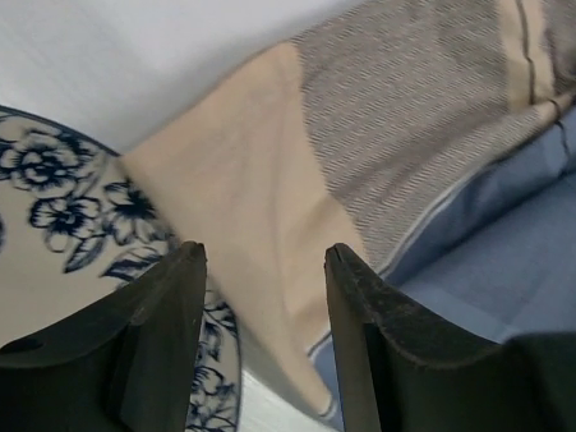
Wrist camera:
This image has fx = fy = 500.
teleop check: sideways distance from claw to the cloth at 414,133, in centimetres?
right 8
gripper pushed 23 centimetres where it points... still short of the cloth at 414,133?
Nope.
